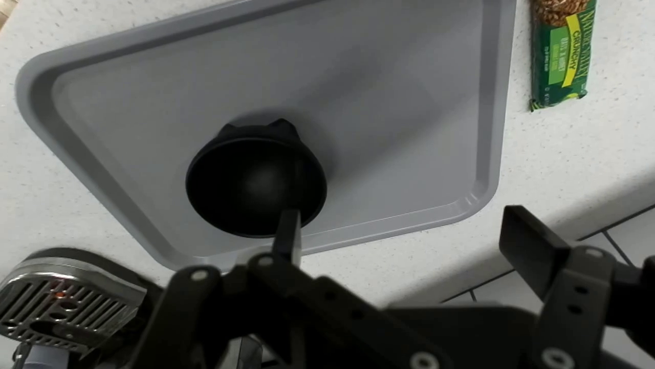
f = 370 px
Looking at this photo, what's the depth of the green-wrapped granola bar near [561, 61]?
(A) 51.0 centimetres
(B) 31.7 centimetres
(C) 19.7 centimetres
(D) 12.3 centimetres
(B) 31.7 centimetres
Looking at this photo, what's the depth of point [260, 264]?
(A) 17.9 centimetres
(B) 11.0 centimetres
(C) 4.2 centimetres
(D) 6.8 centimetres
(B) 11.0 centimetres
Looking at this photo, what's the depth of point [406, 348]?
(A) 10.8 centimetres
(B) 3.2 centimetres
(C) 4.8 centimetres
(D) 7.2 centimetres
(D) 7.2 centimetres
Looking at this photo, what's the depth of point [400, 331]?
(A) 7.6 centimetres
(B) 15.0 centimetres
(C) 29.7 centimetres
(A) 7.6 centimetres
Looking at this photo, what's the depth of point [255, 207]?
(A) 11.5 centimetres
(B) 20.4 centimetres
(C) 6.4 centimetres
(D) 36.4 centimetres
(D) 36.4 centimetres
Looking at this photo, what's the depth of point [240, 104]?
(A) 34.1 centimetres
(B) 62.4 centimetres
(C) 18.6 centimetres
(A) 34.1 centimetres
